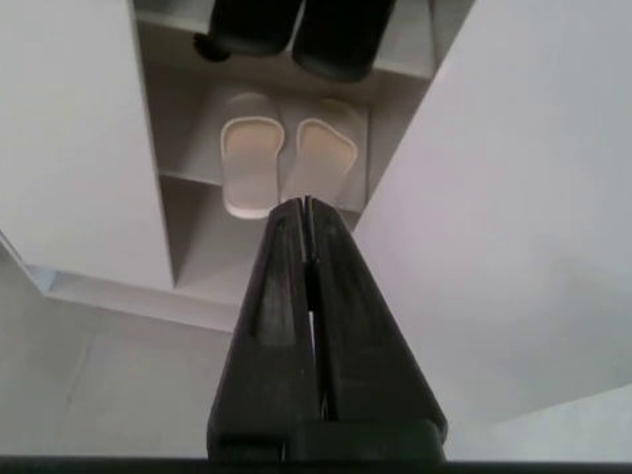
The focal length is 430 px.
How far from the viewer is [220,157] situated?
1.970 feet

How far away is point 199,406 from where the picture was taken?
74.5cm

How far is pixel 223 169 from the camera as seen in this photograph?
23.02 inches

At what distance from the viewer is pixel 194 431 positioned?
0.730 meters

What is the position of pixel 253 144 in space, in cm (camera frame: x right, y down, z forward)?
(-9.1, -13.2, 60.7)

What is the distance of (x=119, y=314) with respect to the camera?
0.792m

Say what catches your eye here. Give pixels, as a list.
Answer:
- white slippers (317,161)

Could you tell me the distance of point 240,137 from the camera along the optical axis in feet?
1.998

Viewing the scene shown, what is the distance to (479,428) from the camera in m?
0.804

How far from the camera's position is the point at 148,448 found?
2.304 ft
